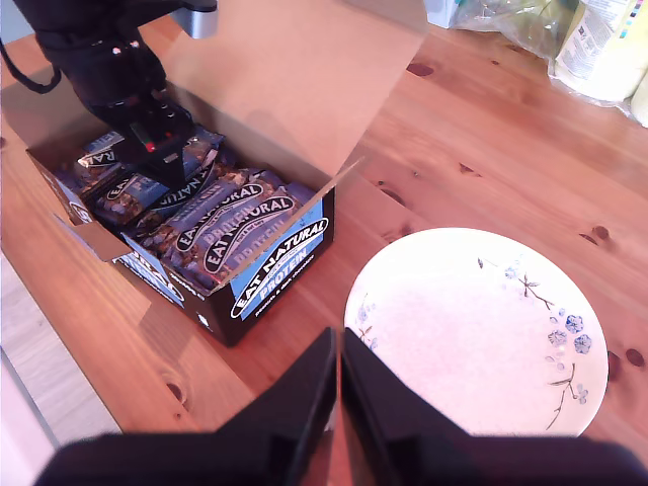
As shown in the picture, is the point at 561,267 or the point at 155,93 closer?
the point at 155,93

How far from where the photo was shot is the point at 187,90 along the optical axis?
447 millimetres

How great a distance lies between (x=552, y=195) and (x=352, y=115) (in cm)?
24.1

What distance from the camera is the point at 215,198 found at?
40.9 cm

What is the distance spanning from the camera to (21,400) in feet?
1.141

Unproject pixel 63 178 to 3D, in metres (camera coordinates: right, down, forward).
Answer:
(-0.236, -0.059, 0.405)

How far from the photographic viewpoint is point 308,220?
14.23 inches

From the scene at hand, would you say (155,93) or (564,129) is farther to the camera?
(564,129)

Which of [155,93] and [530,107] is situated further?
[530,107]

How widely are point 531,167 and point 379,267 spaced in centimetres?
23.7

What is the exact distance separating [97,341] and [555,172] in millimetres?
479

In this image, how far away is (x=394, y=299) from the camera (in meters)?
0.392

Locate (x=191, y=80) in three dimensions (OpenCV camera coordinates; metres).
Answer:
(-0.135, -0.160, 0.446)

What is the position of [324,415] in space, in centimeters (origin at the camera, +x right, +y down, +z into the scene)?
(-0.1, 3.7, 10.0)

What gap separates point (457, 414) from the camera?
1.117 ft

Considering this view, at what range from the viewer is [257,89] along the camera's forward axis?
419 millimetres

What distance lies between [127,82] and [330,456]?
0.986 feet

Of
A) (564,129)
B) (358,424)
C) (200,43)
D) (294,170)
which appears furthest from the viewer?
(564,129)

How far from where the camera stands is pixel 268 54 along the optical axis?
1.386 feet

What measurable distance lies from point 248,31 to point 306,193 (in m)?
0.170

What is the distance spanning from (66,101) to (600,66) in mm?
561

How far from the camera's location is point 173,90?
46.3 centimetres

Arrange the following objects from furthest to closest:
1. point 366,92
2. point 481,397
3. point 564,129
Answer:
point 564,129 → point 366,92 → point 481,397
